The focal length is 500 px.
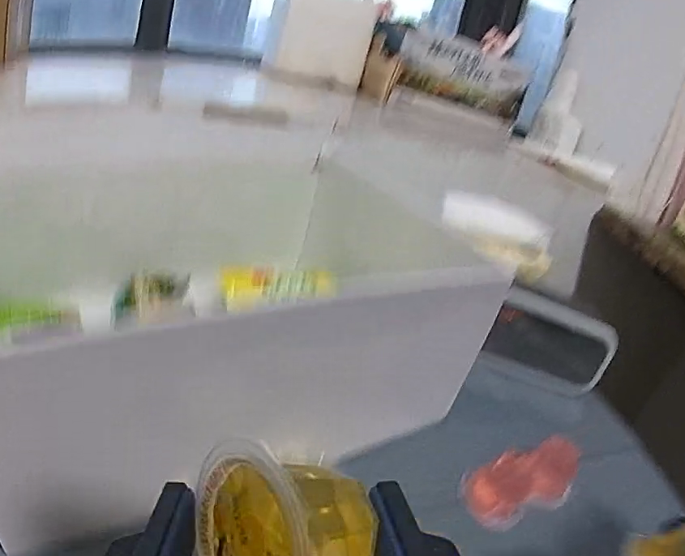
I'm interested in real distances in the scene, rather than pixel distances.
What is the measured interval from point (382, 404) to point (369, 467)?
0.135ft

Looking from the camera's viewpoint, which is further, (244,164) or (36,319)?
(244,164)

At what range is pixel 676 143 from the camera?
2.335 ft

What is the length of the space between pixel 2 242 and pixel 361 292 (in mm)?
250

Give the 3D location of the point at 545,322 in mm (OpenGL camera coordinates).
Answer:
(169, -32, -389)

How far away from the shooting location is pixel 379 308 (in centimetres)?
22.1

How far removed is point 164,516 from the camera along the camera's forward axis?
0.301 feet

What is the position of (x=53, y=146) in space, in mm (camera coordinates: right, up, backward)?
(-269, 138, -411)

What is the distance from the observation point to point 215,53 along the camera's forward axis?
95.6cm

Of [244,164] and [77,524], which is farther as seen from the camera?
[244,164]

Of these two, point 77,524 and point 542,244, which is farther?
point 542,244

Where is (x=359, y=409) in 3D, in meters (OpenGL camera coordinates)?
(0.010, -0.070, -0.260)

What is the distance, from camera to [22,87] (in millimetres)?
454

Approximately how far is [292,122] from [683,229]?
676mm

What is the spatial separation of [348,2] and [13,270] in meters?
0.728

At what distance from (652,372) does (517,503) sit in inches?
43.57

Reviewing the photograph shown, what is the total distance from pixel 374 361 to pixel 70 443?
0.476 feet

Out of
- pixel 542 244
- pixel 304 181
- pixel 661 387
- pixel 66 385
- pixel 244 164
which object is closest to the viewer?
pixel 66 385

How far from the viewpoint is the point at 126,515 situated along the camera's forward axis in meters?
0.195

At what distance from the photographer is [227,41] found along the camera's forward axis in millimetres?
957

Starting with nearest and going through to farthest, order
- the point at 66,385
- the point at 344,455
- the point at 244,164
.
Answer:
1. the point at 66,385
2. the point at 344,455
3. the point at 244,164

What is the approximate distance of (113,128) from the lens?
42.9 centimetres

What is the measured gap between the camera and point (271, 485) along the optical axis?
0.096m
